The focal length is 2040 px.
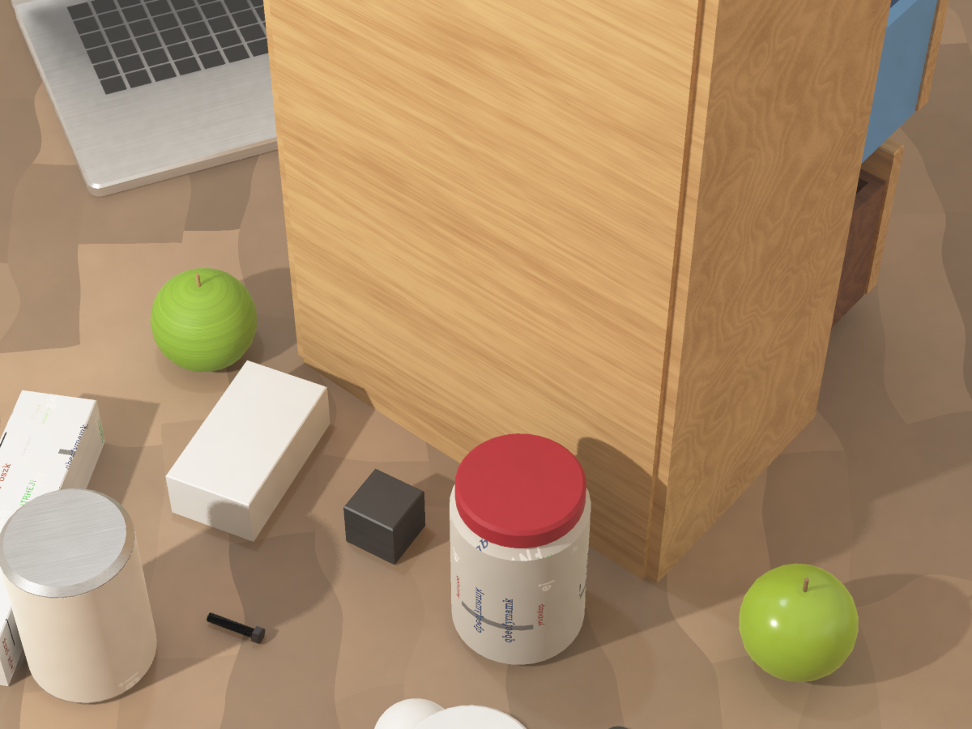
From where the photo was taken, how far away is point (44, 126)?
1.496 metres

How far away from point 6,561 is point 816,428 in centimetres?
51.5

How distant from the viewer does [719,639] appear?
3.910ft

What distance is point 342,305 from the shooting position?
126.2 cm

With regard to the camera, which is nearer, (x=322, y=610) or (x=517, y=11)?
(x=517, y=11)

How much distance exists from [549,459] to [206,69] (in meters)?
0.542

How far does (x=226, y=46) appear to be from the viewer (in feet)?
5.050

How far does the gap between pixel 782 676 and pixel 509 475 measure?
19.6 cm

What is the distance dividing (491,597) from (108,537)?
0.212m

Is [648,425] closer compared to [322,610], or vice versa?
[648,425]

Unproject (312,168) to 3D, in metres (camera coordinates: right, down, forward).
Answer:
(-0.101, -0.114, 1.192)

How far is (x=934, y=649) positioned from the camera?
118.7 cm

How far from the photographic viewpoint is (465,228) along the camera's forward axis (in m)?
1.125

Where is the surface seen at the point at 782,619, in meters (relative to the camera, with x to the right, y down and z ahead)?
(0.165, 0.141, 1.133)

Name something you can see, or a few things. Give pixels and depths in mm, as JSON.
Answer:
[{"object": "bolt", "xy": [237, 627], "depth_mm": 1189}, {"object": "can", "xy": [78, 594], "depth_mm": 1083}]

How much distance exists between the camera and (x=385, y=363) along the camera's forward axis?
1269 millimetres

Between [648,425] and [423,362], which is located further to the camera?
[423,362]

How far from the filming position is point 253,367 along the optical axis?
128.7cm
